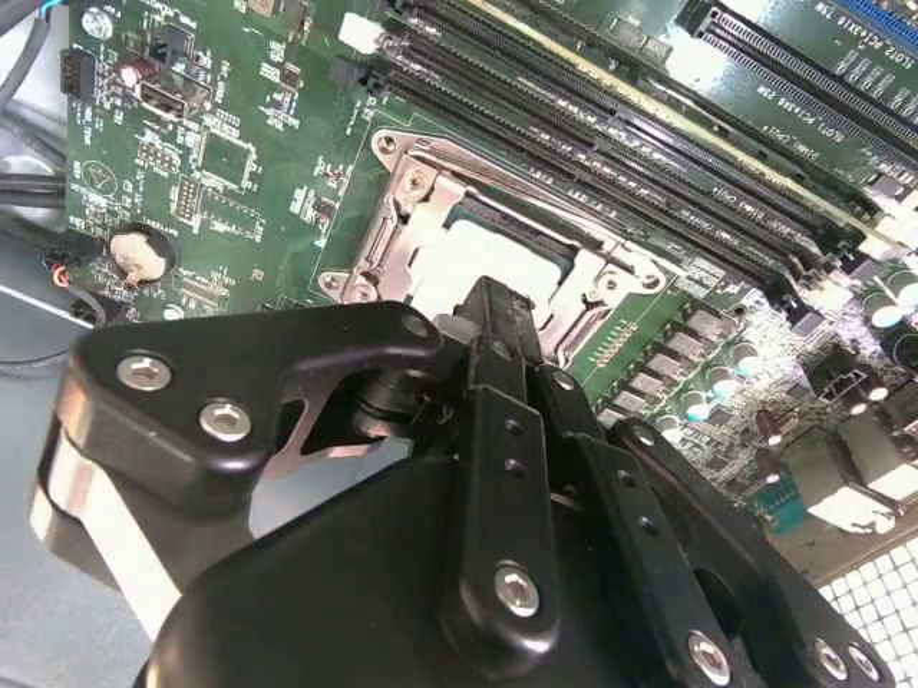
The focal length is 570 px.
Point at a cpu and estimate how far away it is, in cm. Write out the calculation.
Position in the image: (474, 258)
Opposite edges: (411, 268), (561, 272)
Apparent size = √((561 - 411)² + (272 - 268)²) = 150 px
Real size ≈ 4.9 cm
Distance from the camera = focal length · real size / apparent size = 570 · 4.9 / 150 = 18.6 cm
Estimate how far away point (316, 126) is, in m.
0.17
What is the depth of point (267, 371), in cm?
8.0
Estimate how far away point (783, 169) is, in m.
0.16
